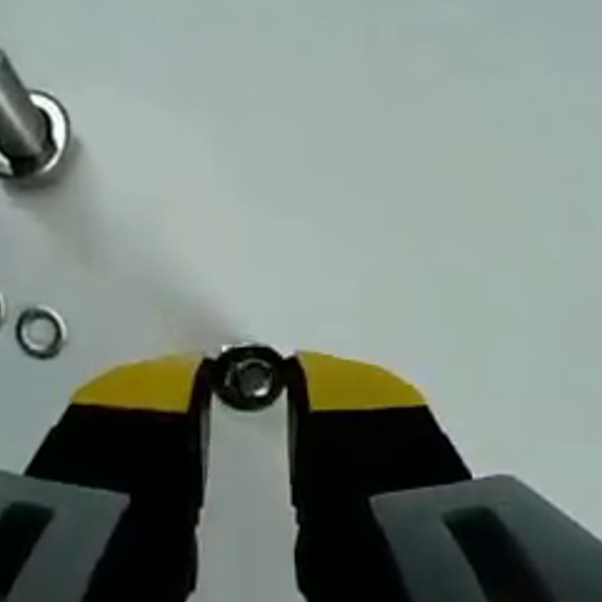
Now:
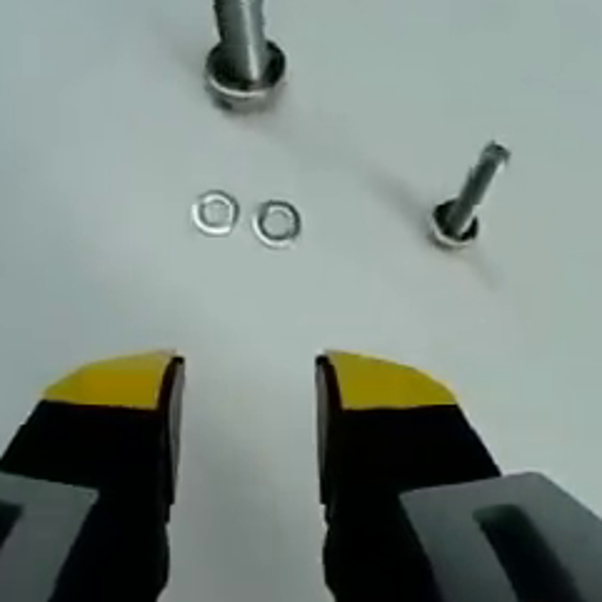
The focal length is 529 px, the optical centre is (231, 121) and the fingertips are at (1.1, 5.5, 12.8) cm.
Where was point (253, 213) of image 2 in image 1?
[15, 319]
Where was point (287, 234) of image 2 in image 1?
[48, 344]
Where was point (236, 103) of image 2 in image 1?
[13, 180]
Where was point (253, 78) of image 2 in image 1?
[30, 154]
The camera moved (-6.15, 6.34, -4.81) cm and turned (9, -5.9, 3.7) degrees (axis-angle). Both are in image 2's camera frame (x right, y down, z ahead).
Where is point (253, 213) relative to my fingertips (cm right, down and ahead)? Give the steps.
Match in image 1: (15, 319)
Lens distortion: too large to triangulate
Depth ≈ 21.0 cm
Right of the camera = (x - centre x) × depth / focal length = (253 - 231) × 21.0 / 529 = 0.9 cm
Down from the camera = (y - centre y) × depth / focal length = (213 - 121) × 21.0 / 529 = 3.7 cm
Offset = (right, down, depth) - fingertips = (0.9, 3.7, 21.0) - (1.1, 5.5, 12.8) = (-0.2, -1.8, 8.2) cm
Between the fingers? no
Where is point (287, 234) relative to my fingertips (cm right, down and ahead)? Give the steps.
Match in image 1: (48, 344)
Lens distortion: too large to triangulate
Depth ≈ 20.3 cm
Right of the camera = (x - centre x) × depth / focal length = (287 - 231) × 20.3 / 529 = 2.1 cm
Down from the camera = (y - centre y) × depth / focal length = (234 - 121) × 20.3 / 529 = 4.3 cm
Offset = (right, down, depth) - fingertips = (2.1, 4.3, 20.3) - (1.1, 5.5, 12.8) = (1.0, -1.2, 7.5) cm
Between the fingers? no
